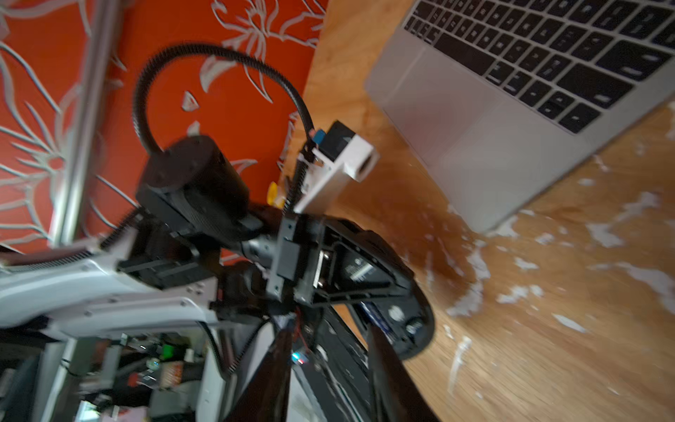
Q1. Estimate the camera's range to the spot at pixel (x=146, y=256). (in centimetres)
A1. about 23.8 cm

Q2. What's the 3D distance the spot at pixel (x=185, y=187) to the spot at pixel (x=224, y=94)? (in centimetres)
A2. about 53.1 cm

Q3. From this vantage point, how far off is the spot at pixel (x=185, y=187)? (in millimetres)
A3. about 177 mm

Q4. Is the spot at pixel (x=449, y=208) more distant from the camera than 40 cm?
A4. no

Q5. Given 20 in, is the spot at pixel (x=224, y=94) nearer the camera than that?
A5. no

